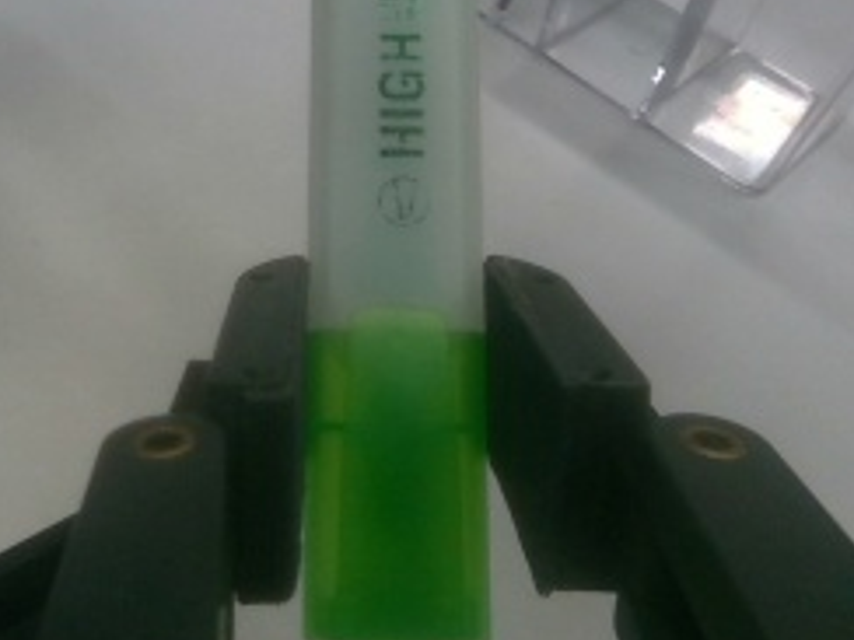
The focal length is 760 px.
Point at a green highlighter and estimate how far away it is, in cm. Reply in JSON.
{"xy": [397, 505], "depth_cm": 7.7}
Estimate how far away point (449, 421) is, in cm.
7.8
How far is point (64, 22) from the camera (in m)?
0.265
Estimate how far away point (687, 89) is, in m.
0.220
